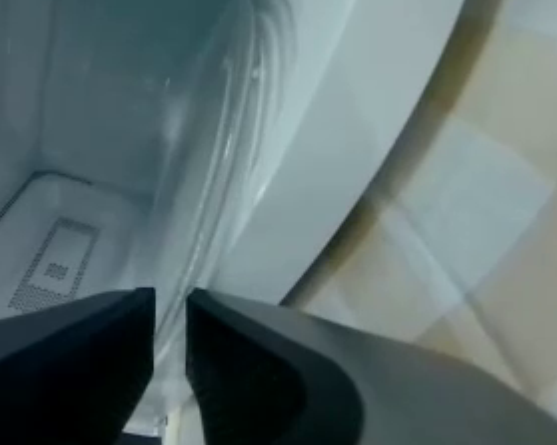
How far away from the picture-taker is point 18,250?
0.229m

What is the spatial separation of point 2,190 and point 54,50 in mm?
161

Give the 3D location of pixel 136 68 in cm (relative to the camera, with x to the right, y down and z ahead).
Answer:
(-13.8, -15.3, 25.2)

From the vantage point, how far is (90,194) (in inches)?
12.72

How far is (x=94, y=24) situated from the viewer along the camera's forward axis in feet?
0.672

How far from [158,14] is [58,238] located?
0.258 metres

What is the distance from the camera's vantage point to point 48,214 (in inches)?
10.83

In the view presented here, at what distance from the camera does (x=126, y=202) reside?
1.135 ft

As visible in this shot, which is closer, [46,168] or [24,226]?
[24,226]

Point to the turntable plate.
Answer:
[218,138]

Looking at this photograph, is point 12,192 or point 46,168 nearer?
point 12,192

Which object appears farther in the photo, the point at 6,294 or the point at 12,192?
the point at 12,192

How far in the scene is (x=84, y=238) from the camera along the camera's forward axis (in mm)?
290

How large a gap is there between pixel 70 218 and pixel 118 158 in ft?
0.302

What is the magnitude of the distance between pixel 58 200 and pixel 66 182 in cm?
3.0

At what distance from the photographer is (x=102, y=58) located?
234mm

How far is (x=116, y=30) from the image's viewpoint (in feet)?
0.708

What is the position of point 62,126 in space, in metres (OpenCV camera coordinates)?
(-0.243, -0.102, 0.272)
